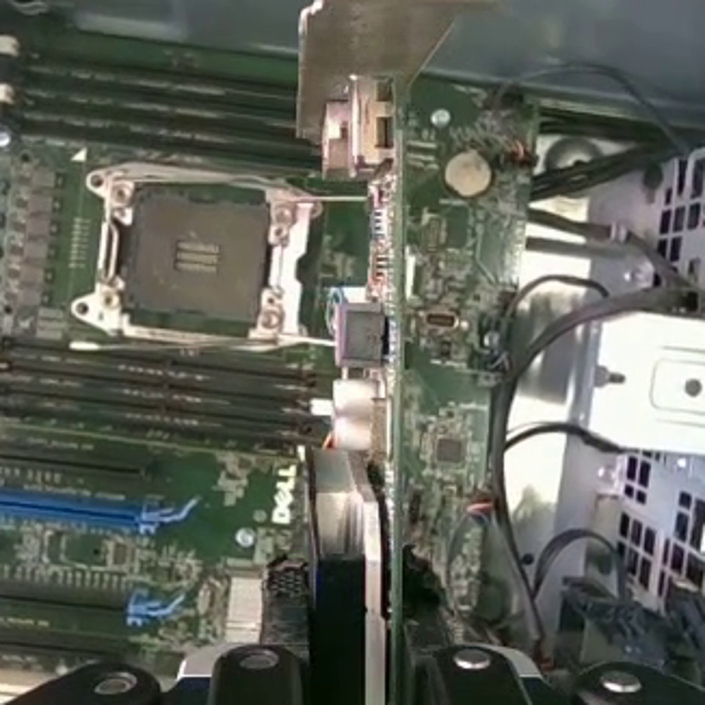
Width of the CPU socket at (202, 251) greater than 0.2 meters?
No.

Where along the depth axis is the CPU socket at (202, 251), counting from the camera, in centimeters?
37.2 centimeters.

